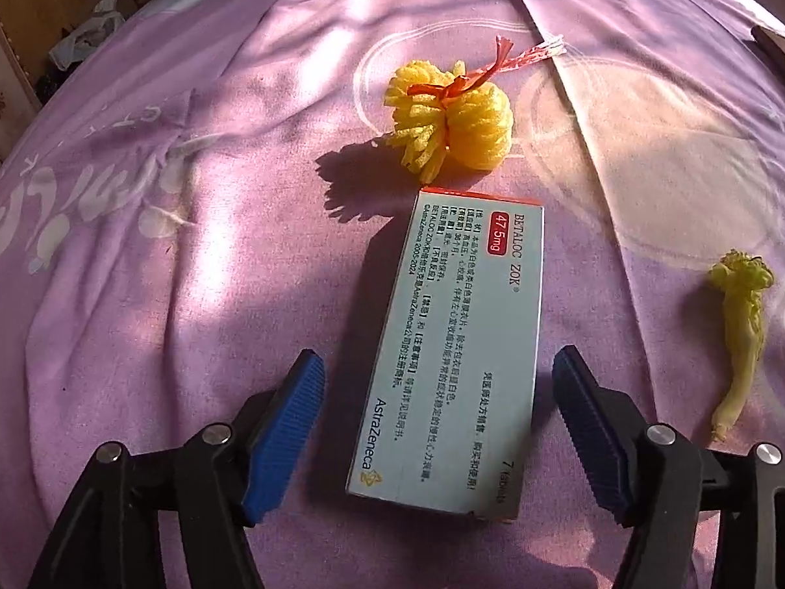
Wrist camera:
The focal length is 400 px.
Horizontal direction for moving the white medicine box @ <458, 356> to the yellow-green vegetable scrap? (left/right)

right

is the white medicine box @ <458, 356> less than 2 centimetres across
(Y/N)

N.

